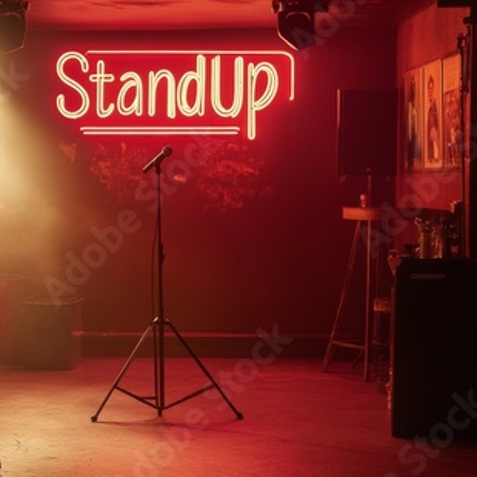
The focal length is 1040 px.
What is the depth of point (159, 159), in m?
6.949
